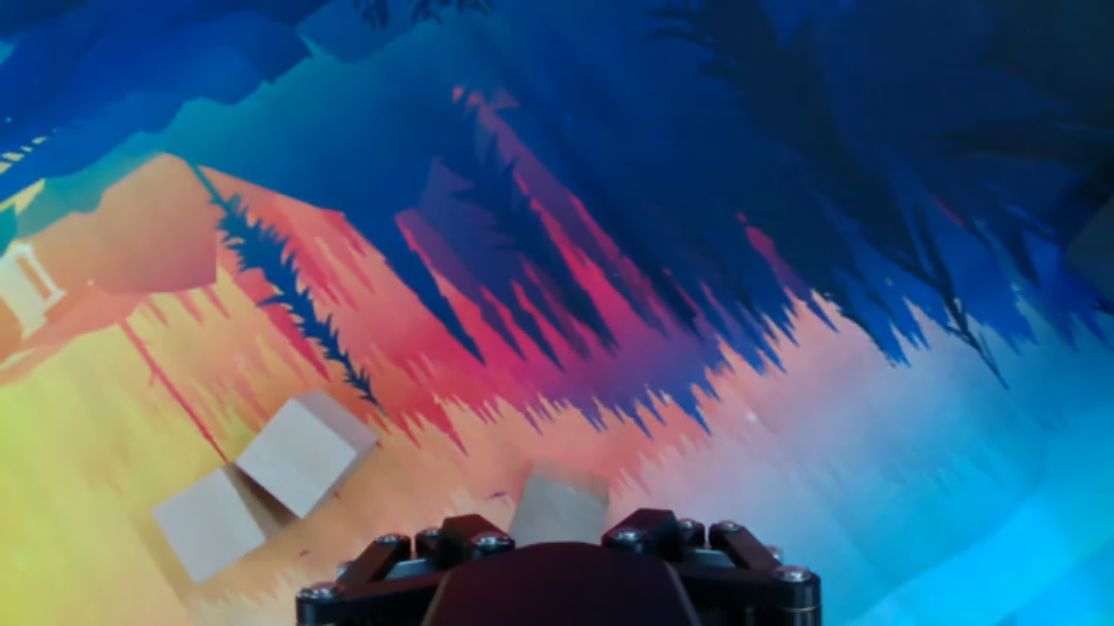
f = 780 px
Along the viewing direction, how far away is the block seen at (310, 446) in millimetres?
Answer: about 269 millimeters
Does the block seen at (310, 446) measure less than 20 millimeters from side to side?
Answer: no
